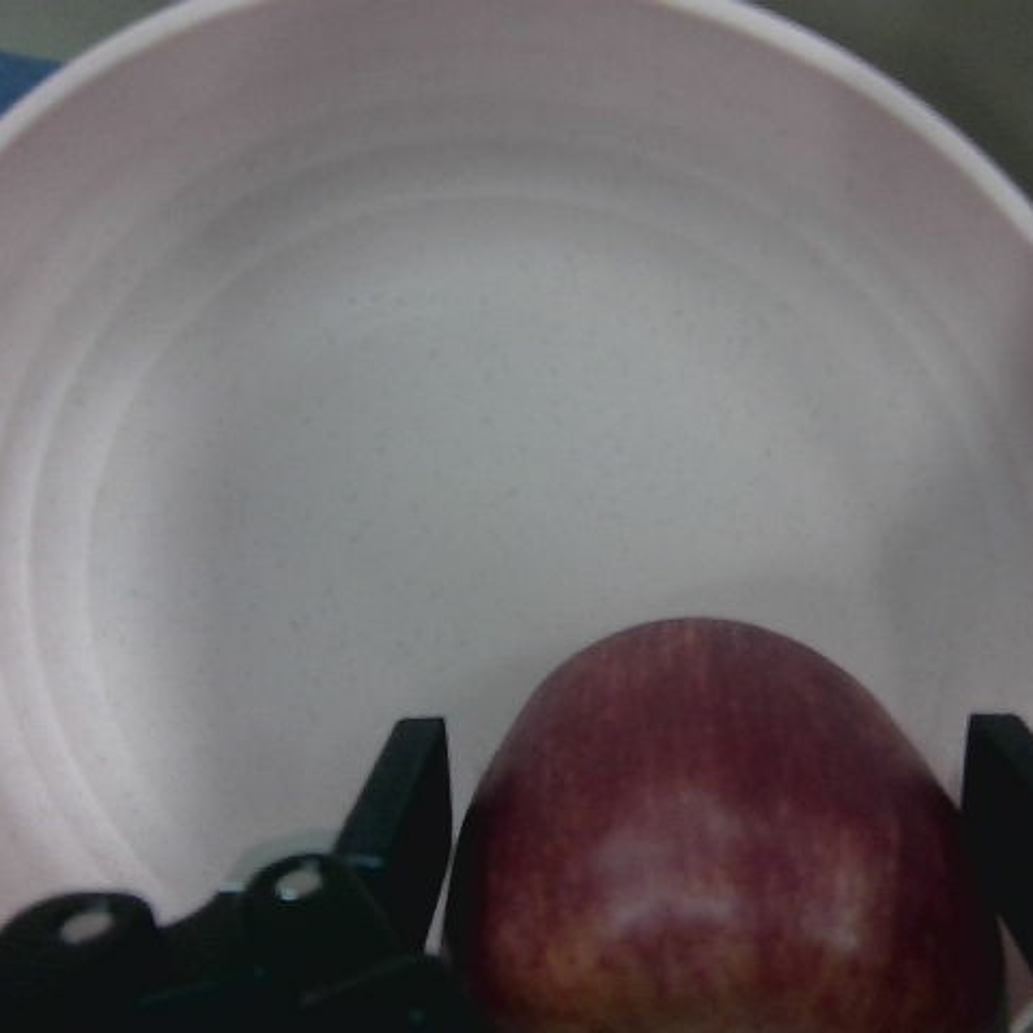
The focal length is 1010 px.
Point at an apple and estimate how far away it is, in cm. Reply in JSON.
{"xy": [709, 840], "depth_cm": 11.4}
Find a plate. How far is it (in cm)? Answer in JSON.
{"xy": [397, 349], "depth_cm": 15.5}
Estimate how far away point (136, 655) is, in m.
0.171
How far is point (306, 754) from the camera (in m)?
0.176
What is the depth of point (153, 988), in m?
0.096
